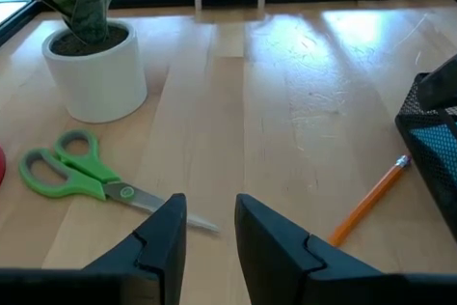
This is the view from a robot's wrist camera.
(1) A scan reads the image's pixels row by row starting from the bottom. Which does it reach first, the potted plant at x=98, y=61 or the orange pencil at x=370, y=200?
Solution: The orange pencil
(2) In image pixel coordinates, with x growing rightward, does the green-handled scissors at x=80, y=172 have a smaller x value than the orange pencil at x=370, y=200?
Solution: Yes
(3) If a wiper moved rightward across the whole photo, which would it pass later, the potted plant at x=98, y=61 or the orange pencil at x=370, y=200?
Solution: The orange pencil
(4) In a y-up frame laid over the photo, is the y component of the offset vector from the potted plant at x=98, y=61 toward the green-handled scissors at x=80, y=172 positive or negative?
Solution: Negative
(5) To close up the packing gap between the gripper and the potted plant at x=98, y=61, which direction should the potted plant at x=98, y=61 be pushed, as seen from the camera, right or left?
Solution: Right
